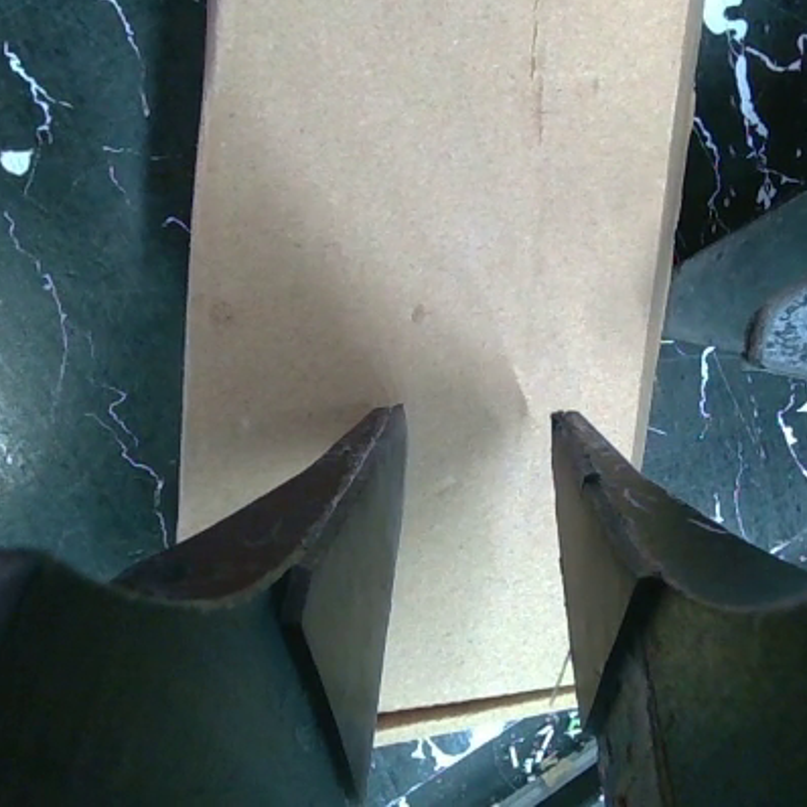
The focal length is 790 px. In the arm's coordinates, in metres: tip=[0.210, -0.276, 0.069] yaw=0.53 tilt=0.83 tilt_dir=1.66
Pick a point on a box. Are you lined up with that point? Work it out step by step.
Box: at (453, 17)
Spot straight below the gripper: (455, 418)
Error right in the picture ≈ -0.004 m
Error up in the picture ≈ 0.075 m
Picture right, in the arm's axes = (cos(yaw), sin(yaw)) = (cos(0.53), sin(0.53)) = (0.863, 0.506)
Picture up, in the arm's axes = (-sin(yaw), cos(yaw)) = (-0.506, 0.863)
Move = error right × picture right + error up × picture up = -0.004 × (0.863, 0.506) + 0.075 × (-0.506, 0.863) = (-0.041, 0.063) m
New position = tip + move = (0.210, -0.276) + (-0.041, 0.063) = (0.169, -0.213) m
Length of the move = √((-0.041)² + 0.063²) = 0.075 m
Lined up (within 0.02 m)? 0.075 ≥ 0.02, so no
